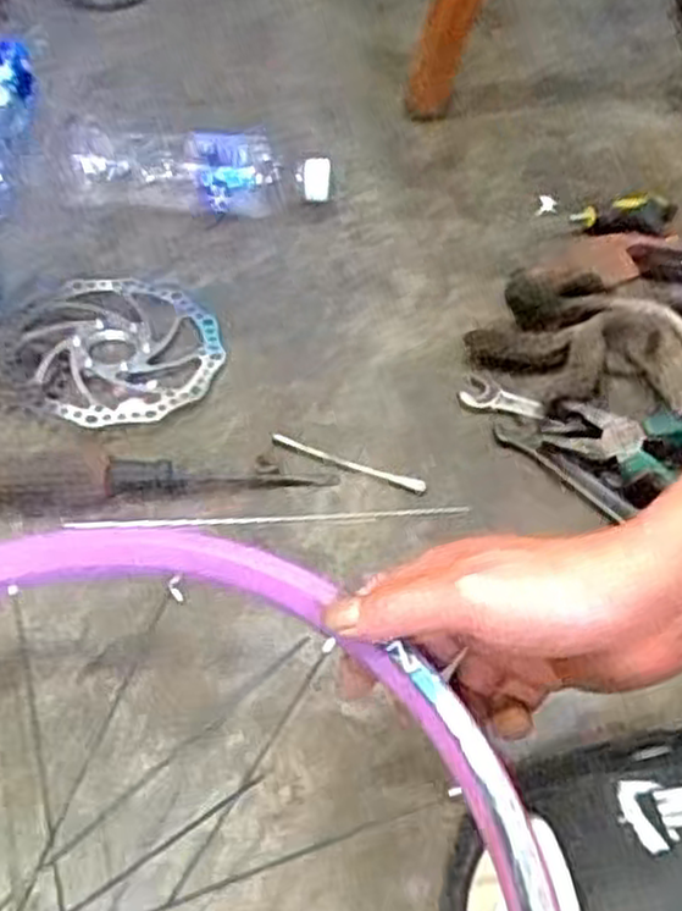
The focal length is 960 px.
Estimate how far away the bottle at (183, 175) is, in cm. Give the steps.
Edge pixels: (66, 163), (331, 179)
True span ≈ 21.6 cm
Span in the image = √((331 − 66)² + (179 − 163)²) = 265 px
Depth = focal length × true span / span in the image = 960 × 21.6 / 265 = 78.2 cm
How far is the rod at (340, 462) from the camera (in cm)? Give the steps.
Edge pixels: (271, 439), (426, 490)
True span ≈ 10.6 cm
Span in the image = √((426 − 271)² + (490 − 439)²) = 163 px
Depth = focal length × true span / span in the image = 960 × 10.6 / 163 = 62.4 cm
